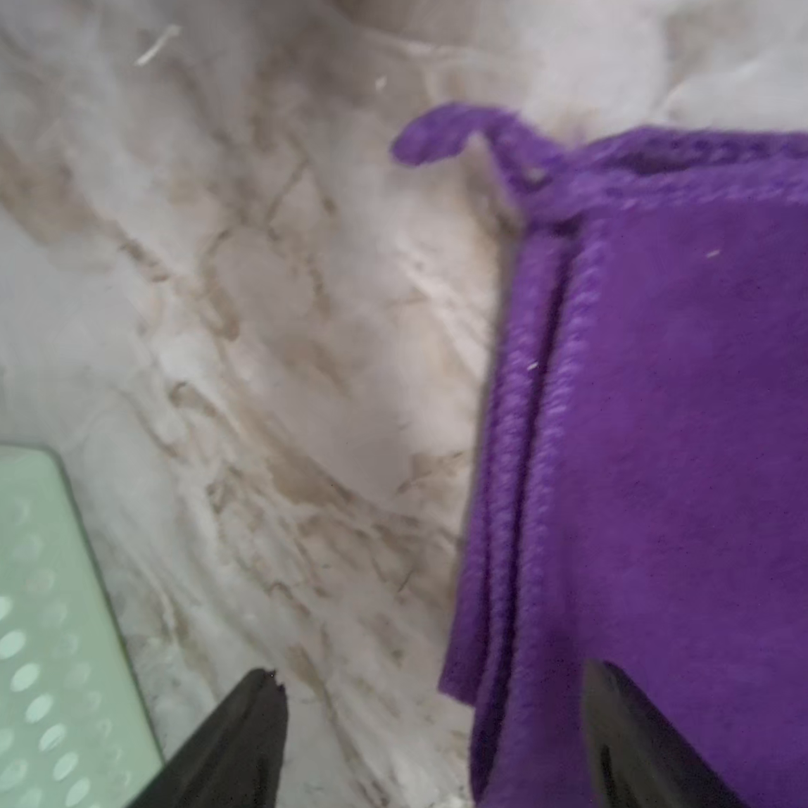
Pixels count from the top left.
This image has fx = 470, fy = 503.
- Could you work out how far sideways the hand must move to line up with the purple dishcloth at pixel (797,502)?
1: right 0.075 m
2: left 0.075 m
- 1
- Gripper-frame vertical error to the purple dishcloth at pixel (797,502)?
1: up 0.029 m
2: down 0.029 m
- 1
- Quick check: fingertips to the purple dishcloth at pixel (797,502), along the approach axis, how far?
- 0.018 m
